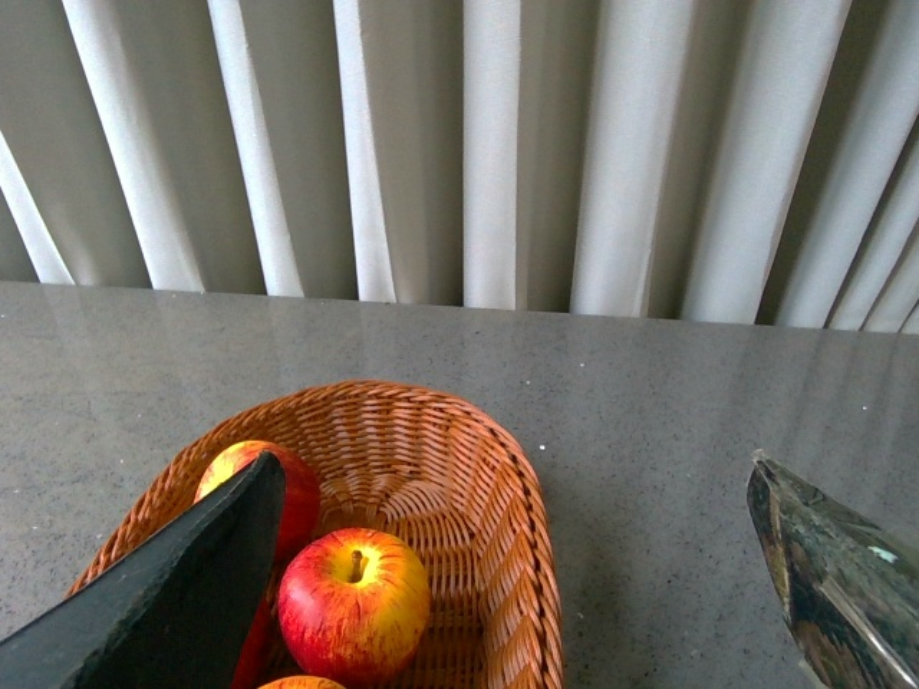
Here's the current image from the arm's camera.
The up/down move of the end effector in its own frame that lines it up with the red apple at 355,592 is 6.1 inches down.
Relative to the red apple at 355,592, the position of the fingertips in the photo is higher.
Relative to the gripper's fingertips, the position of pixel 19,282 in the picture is higher.
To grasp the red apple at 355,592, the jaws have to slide left.
